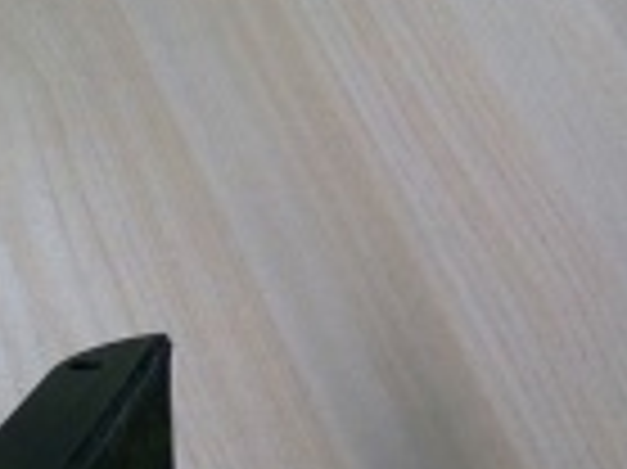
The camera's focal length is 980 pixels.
Q1. How far back from the lens is the point at column 241, row 272? Roughly is fine.
A1. 0.18 m.

Q2. Check: the point at column 209, row 83 nearer than 0.4 m to camera? True or false?
A2. True.

Q3. For this image, determine the depth of the point at column 502, row 119. Roughly is fine.
A3. 0.19 m.

Q4. Find the distance between the point at column 200, row 6 and the camera. Roughly is fine.
A4. 0.20 m.

Q5. What's the distance to the point at column 498, row 142 from the camera position? Roughly is fine.
A5. 0.18 m.

Q6. Can you tell if the point at column 205, row 299 is more than 0.09 m away from the camera? True or false?
A6. True.

